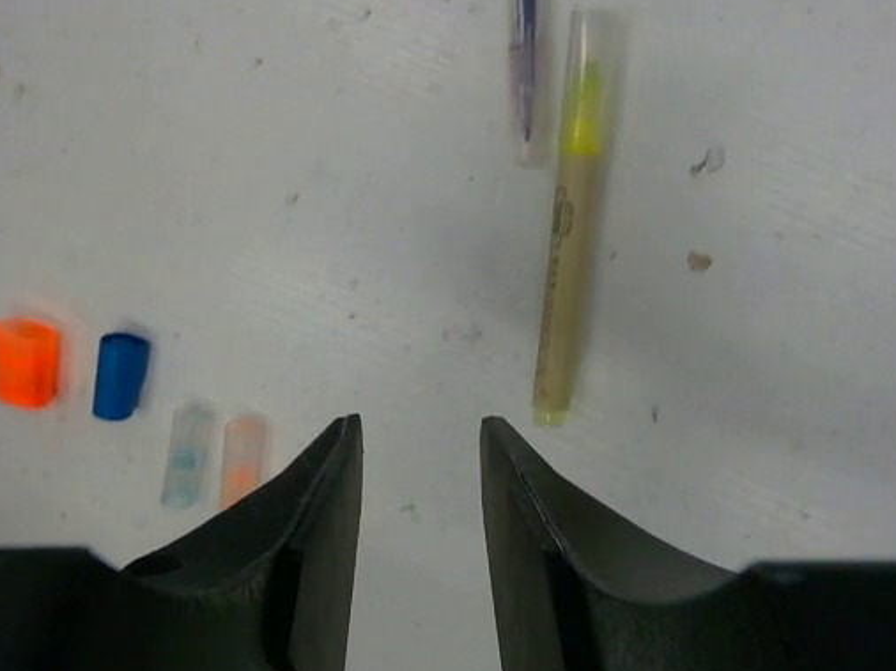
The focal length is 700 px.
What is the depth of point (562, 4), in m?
0.196
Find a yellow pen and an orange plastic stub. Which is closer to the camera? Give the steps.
Yellow pen: at (585, 84), depth ≈ 19.5 cm
Orange plastic stub: at (23, 344), depth ≈ 27.0 cm
Comparison: 19.5 < 27.0
Closer to the camera: yellow pen
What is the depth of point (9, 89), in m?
0.262
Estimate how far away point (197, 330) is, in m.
0.254
